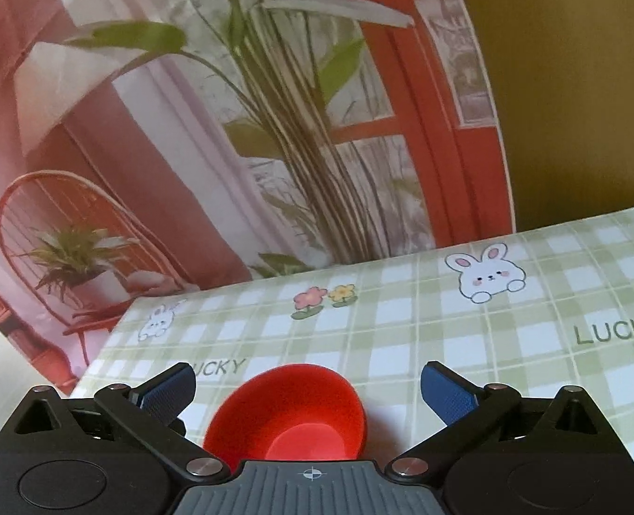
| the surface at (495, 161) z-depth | 34.5 cm |
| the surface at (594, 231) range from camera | 30.5 cm |
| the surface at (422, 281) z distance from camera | 35.9 cm |
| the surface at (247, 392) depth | 25.1 cm |
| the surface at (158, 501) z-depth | 4.1 cm |
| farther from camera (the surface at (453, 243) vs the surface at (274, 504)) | The surface at (453, 243) |
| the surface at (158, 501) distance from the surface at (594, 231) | 43.8 cm |
